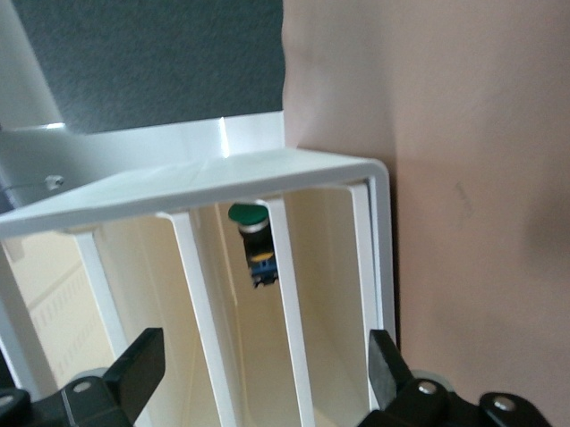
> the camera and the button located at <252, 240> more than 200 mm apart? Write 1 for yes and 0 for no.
1
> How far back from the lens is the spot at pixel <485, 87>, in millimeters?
159 mm
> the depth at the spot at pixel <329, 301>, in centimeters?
45.4 cm
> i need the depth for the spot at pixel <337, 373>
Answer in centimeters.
42.9 cm
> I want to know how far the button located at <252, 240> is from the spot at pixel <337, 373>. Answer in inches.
9.4 in
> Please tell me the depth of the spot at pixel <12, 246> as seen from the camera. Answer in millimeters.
247 mm
